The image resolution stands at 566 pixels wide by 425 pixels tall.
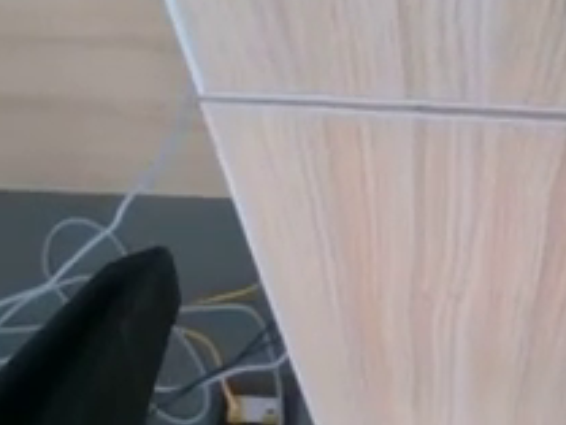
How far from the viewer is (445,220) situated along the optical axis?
45.5cm

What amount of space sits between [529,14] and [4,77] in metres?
0.872

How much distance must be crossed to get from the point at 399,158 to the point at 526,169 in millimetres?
59

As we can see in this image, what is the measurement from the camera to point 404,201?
1.465 feet

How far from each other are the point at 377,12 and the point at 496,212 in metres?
0.140

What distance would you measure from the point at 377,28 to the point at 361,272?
0.186 m

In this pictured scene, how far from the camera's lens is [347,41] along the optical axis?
14.33 inches

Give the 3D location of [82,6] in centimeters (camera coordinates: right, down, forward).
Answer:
(-19.3, -20.4, 100.4)

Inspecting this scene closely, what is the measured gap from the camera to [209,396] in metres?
1.097

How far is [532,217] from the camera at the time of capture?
1.449 ft

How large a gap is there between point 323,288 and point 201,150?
0.658 m

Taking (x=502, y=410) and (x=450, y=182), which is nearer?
(x=450, y=182)

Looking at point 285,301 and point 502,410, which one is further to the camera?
point 502,410

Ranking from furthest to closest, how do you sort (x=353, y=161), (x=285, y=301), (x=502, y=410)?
(x=502, y=410) → (x=285, y=301) → (x=353, y=161)

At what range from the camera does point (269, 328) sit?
113.2cm

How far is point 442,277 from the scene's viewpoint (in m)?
0.503

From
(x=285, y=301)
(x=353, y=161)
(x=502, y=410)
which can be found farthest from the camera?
(x=502, y=410)

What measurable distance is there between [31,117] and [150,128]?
138 millimetres

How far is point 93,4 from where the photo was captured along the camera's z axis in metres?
0.997

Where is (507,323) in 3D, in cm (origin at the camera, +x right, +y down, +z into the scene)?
(13.7, 6.7, 53.7)

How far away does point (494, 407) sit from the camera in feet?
2.125

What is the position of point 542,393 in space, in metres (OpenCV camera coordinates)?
(0.185, 0.129, 0.619)
